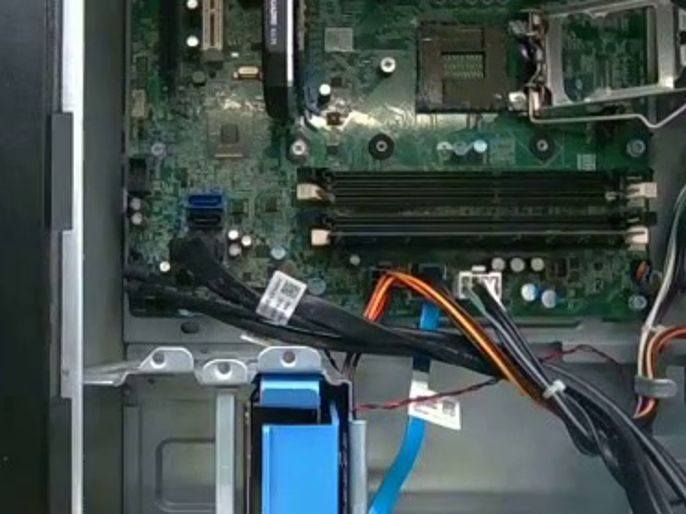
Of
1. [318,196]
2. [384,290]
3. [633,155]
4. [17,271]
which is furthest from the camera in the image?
[633,155]

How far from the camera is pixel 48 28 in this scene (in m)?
0.190

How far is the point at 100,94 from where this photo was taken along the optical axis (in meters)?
0.297

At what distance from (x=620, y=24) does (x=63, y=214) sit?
0.934 feet

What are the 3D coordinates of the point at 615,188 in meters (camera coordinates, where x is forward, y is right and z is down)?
(0.350, 0.122, -0.030)

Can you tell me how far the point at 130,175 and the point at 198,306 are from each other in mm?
85

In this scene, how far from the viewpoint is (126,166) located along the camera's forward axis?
1.098 feet

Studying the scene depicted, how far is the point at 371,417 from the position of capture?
0.352 m

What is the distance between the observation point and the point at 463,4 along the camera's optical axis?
361 millimetres

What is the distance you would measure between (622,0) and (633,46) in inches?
0.98

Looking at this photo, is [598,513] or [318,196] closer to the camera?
[318,196]

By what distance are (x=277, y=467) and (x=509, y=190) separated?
0.197m

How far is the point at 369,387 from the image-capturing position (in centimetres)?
29.3

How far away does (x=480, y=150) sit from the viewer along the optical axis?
349mm

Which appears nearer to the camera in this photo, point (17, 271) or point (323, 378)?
point (17, 271)

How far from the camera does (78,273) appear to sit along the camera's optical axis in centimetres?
18.9

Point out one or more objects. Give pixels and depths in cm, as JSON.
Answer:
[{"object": "blue caddy", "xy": [299, 450], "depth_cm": 19.9}]

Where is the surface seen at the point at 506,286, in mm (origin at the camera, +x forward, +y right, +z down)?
(345, 74, 14)
